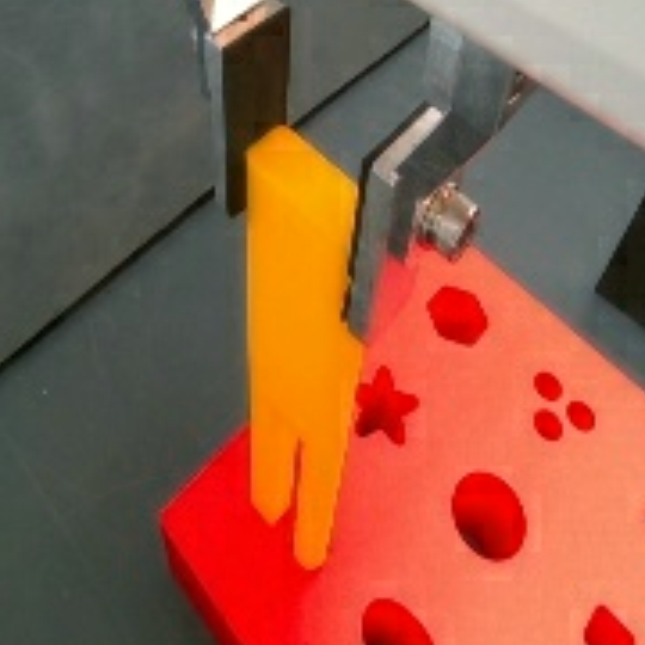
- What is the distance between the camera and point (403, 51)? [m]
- 0.560 m
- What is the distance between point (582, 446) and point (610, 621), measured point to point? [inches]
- 2.6 in
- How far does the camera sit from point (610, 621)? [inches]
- 10.2 in
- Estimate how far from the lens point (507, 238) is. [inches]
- 17.6 in
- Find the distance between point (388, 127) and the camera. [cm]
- 49.8 cm
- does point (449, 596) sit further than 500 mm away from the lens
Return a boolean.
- false
